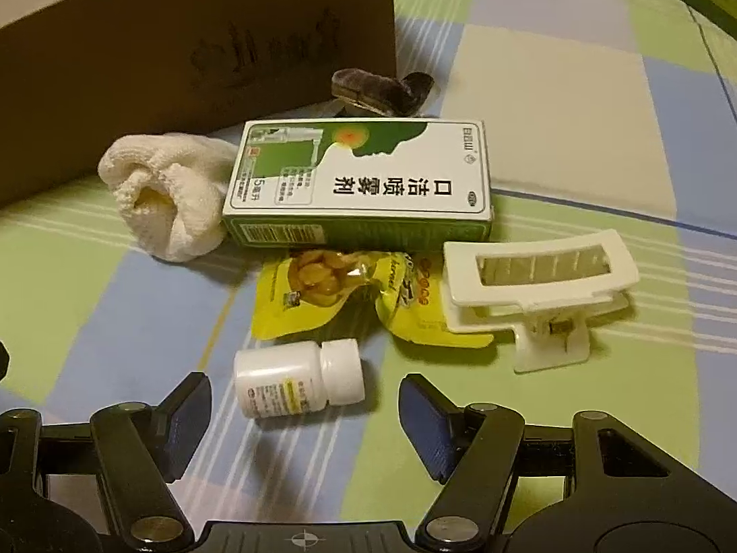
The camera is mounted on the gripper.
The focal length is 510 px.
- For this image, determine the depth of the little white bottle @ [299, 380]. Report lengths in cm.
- That's 18.2 cm.
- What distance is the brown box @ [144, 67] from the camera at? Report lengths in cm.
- Its depth is about 25.8 cm.
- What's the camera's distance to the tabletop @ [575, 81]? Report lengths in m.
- The tabletop @ [575, 81] sits about 0.295 m away.
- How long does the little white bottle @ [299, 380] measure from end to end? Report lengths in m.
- Around 0.047 m, longest side.
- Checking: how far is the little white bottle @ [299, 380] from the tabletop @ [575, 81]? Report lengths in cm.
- Roughly 27.6 cm in a straight line.
